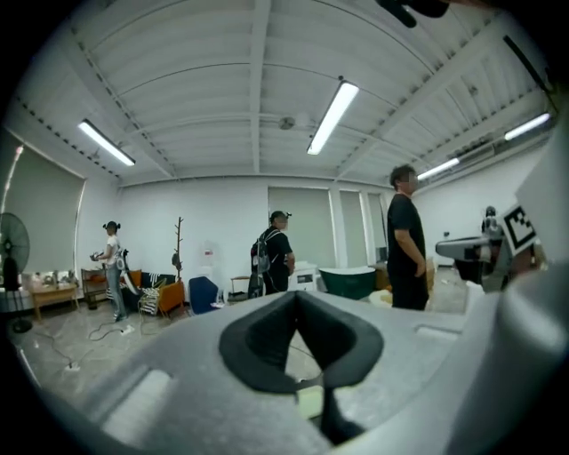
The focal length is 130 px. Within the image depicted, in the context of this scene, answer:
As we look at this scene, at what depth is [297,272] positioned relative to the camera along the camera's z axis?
7.187 ft

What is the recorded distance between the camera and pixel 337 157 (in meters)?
2.561

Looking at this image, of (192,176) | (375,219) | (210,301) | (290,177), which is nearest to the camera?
(210,301)

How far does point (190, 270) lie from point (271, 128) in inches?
114.46

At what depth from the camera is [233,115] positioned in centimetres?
127.0

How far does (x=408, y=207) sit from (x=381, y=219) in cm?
330.4

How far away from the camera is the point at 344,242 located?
3.025 meters

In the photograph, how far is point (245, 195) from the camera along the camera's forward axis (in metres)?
2.731

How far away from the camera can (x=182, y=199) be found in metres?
2.366

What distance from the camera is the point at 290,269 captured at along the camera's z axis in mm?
1600

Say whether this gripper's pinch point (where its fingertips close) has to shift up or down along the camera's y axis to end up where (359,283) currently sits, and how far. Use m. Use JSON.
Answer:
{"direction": "down", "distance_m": 1.058}

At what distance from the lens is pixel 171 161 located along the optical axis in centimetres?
195.5

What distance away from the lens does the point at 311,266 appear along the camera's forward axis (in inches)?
91.75

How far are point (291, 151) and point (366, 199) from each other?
246.9 cm

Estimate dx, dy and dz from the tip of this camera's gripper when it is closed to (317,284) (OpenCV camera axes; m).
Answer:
(0.569, 1.189, 2.546)

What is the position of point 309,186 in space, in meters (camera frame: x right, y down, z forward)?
(0.470, -0.954, 3.146)

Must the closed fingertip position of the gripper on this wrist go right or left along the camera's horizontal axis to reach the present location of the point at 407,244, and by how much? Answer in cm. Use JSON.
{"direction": "right", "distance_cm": 87.0}

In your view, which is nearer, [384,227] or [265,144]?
[265,144]

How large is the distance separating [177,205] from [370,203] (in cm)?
489.5

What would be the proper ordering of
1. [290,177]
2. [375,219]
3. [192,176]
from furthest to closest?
[375,219], [290,177], [192,176]

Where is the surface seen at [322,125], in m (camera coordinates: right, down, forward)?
(0.387, -1.215, 1.389)

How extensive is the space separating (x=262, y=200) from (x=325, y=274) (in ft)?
6.401

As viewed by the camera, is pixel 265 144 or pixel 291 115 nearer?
pixel 291 115

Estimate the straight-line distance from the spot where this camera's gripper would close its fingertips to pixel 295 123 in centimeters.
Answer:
180.2

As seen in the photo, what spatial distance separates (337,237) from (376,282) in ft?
4.296

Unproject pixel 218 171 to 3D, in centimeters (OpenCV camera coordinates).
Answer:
(-147.9, -110.7, 246.4)
